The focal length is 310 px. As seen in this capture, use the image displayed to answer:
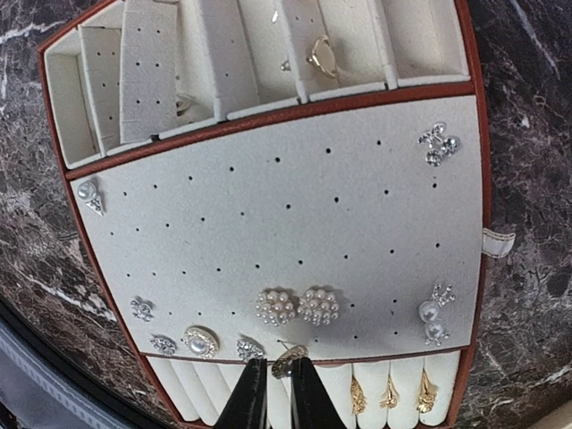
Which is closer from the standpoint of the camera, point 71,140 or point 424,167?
point 424,167

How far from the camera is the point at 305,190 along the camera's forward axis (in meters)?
0.087

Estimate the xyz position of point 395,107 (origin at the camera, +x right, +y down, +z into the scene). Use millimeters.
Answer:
(31, -29, 74)

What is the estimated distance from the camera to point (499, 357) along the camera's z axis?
0.389 feet

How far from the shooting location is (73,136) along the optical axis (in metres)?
0.105

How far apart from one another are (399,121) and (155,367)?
0.153 m

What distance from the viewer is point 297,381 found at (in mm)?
76

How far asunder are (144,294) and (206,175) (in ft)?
0.199

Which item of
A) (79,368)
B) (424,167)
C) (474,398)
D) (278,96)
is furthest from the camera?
(79,368)

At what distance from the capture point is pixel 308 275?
3.75 inches

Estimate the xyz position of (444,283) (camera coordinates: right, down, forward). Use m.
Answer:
(0.054, 0.022, 0.087)

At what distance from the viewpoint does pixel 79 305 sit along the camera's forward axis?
16.7cm

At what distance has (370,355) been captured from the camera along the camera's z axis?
0.102 m

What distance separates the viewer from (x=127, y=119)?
0.290ft

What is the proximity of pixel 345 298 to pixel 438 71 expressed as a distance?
8.1 cm

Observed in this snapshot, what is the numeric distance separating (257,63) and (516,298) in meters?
0.146

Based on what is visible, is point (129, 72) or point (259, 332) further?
point (259, 332)
